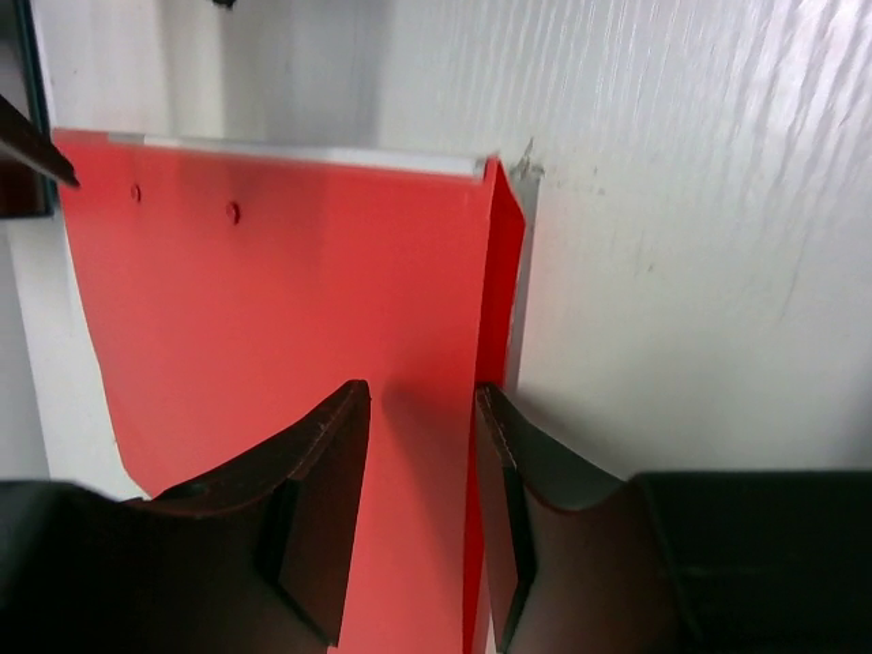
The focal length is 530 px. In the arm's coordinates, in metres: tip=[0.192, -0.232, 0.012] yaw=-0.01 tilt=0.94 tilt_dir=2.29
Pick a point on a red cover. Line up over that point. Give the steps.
Red cover: at (274, 341)
Spot straight below the gripper: (428, 389)
Gap right in the picture ≈ -0.077 m
Gap up in the picture ≈ 0.002 m
Picture right, in the arm's axes = (cos(yaw), sin(yaw)) = (cos(-0.01), sin(-0.01)) = (1.000, -0.010)
Picture up, in the arm's axes = (-sin(yaw), cos(yaw)) = (0.010, 1.000)
Move = gap right * picture right + gap up * picture up = -0.077 * (1.000, -0.010) + 0.002 * (0.010, 1.000) = (-0.077, 0.003) m
Goal = tip + move = (0.192, -0.232) + (-0.077, 0.003) = (0.115, -0.229) m
Length of the move = sqrt((-0.077)^2 + 0.003^2) = 0.077 m
Lined up already (within 0.02 m)? 0.077 >= 0.02, so no
